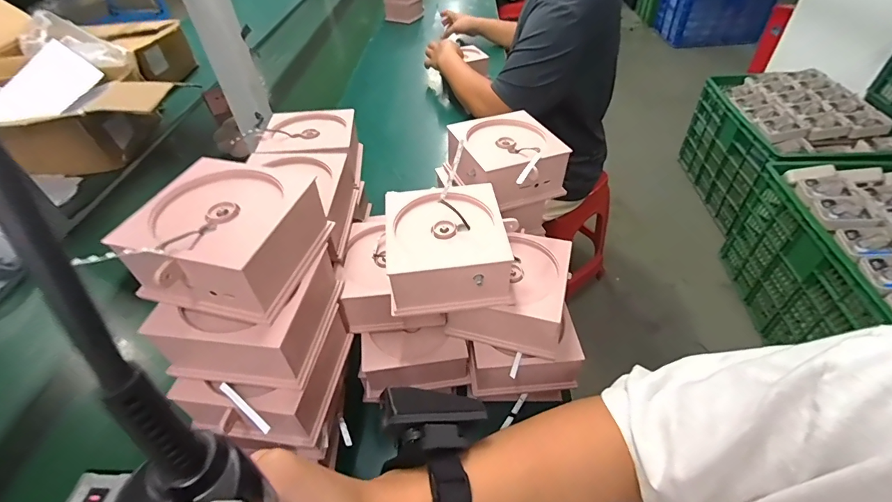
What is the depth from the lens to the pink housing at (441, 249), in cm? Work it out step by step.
Opposite edges: (453, 186), (453, 311)
True size across the view: about 11.5 cm
Size in pixels = 311 - 186 = 125 px
Focal length: about 410 px
Depth = focal length * true size / size in pixels = 410 * 11.5 / 125 = 37.7 cm
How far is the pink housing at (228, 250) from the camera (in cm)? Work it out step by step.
Opposite edges: (102, 240), (325, 240)
True size across the view: about 16.8 cm
Size in pixels = 325 - 102 = 223 px
Depth = focal length * true size / size in pixels = 410 * 16.8 / 223 = 30.9 cm
